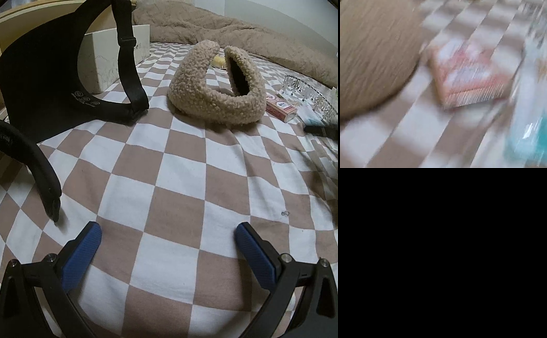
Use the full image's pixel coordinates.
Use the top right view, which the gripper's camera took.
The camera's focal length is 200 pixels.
how much behind the earmuff near (362, 59) is the red card box near (471, 72) It's 2.3 centimeters farther away.
how much behind the point at (440, 87) is the point at (434, 15) It's 9.8 centimeters farther away.
how much behind the point at (501, 148) is the point at (495, 107) It's 2.5 centimeters farther away.
how much behind the point at (398, 165) is the point at (389, 120) It's 2.5 centimeters farther away.
depth of the point at (381, 138) Estimated at 13.5 centimeters.
Estimate the distance that separates the red card box near (471, 72) and the earmuff near (362, 59). 8.9 centimeters or so.
